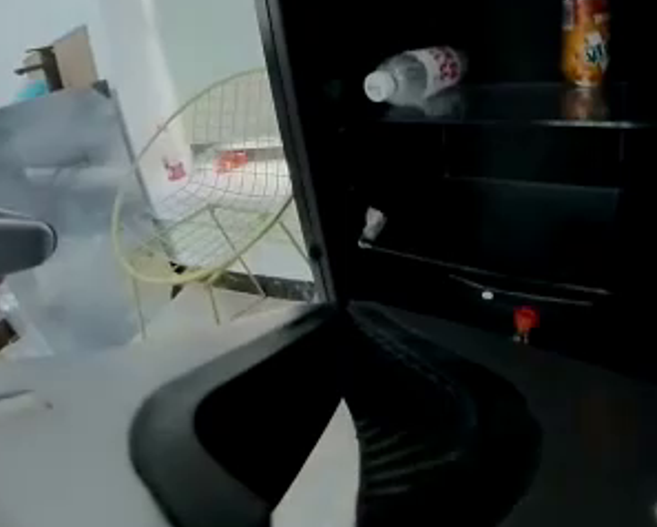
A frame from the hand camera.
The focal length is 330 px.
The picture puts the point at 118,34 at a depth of seventy-nine centimetres.
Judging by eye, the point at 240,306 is one hundred sixteen centimetres from the camera.
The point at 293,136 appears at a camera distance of thirty centimetres.
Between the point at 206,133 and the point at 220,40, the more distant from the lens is the point at 206,133.
